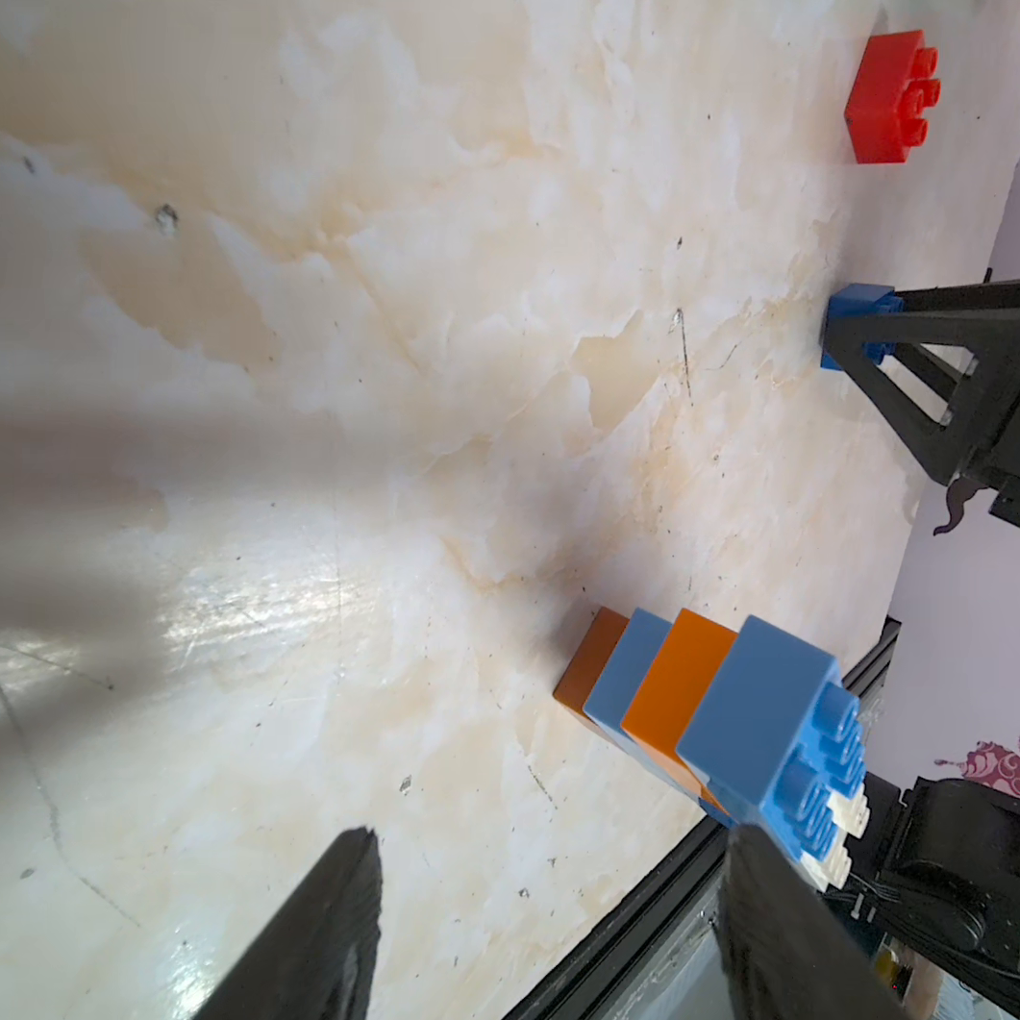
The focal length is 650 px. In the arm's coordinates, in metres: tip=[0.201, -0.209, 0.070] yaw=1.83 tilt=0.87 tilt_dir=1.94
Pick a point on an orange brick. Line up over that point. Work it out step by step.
Orange brick: pixel (701, 640)
Going straight down, the gripper lands at: (328, 701)
Offset right in the picture: about 0.077 m
Offset up in the picture: about -0.008 m, after correcting for the viewing angle (in raw pixels, the point is above the landing spot)
Picture right, in the arm's axes = (cos(yaw), sin(yaw)) = (cos(1.83), sin(1.83)) = (-0.256, 0.967)
Picture up, in the arm's axes = (-sin(yaw), cos(yaw)) = (-0.967, -0.256)
Move = offset right * picture right + offset up * picture up = 0.077 * (-0.256, 0.967) + (-0.008) * (-0.967, -0.256) = (-0.012, 0.077) m
Target = tip + move = (0.201, -0.209) + (-0.012, 0.077) = (0.189, -0.132) m
Length of the move = sqrt((-0.012)^2 + 0.077^2) = 0.078 m
Lined up already (within 0.02 m)? 0.078 >= 0.02, so no
